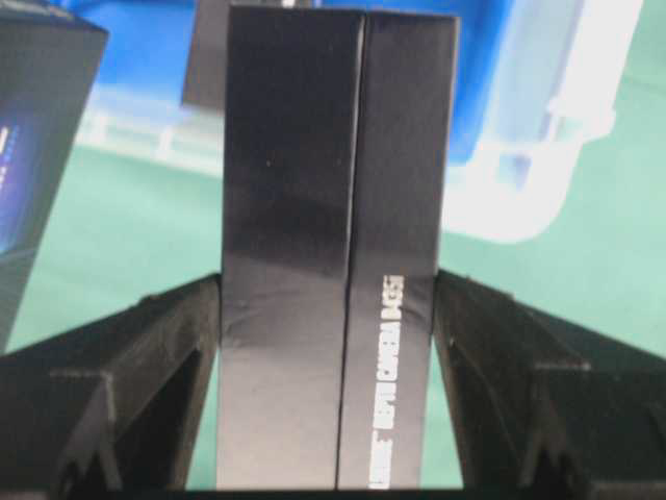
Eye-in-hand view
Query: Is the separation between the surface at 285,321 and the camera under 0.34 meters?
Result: Yes
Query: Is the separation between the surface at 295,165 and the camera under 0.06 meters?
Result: No
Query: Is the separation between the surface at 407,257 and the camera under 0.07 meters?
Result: No
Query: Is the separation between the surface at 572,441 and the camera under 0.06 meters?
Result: No
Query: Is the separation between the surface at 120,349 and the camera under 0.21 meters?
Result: Yes
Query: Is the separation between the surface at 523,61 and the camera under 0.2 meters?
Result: No
